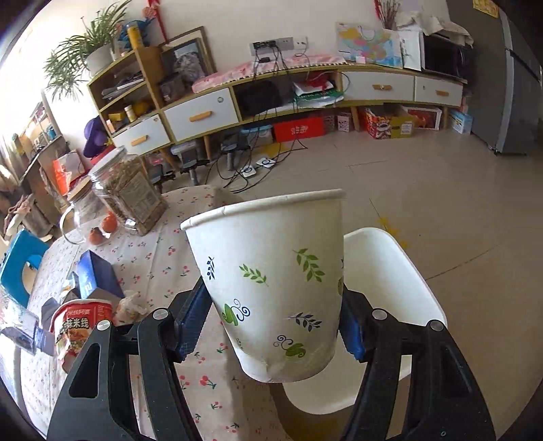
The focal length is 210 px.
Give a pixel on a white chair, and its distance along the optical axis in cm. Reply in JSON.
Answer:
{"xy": [387, 271], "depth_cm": 30.8}

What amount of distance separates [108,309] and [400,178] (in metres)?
0.986

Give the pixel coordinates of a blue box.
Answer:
[93,275]

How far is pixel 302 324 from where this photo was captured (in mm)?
74

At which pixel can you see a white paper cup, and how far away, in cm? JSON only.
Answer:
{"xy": [275, 288], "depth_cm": 7.0}

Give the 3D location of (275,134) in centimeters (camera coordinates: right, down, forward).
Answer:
(2.2, -48.3, 108.7)

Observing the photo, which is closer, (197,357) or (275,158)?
(197,357)

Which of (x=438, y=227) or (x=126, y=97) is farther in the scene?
(x=126, y=97)

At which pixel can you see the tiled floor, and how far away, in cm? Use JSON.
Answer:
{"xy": [441, 189], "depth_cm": 65.6}

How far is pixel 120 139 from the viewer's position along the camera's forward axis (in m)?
0.918

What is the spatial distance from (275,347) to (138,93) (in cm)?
150.9

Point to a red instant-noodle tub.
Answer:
[79, 325]

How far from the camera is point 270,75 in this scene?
2.698ft

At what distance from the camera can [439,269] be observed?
1.512 ft

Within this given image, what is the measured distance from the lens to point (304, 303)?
72 millimetres

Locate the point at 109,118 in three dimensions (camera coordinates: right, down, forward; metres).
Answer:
(-0.953, -0.607, 0.839)

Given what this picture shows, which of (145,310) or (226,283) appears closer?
(226,283)

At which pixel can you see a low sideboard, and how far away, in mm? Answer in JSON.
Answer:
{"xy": [305, 98], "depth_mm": 903}

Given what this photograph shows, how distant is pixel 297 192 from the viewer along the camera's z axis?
32.03 inches

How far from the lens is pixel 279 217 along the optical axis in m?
0.067

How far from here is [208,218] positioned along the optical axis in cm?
7.3

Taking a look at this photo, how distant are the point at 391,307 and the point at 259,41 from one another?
1.323 metres

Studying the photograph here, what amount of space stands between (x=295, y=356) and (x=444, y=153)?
127.2 centimetres
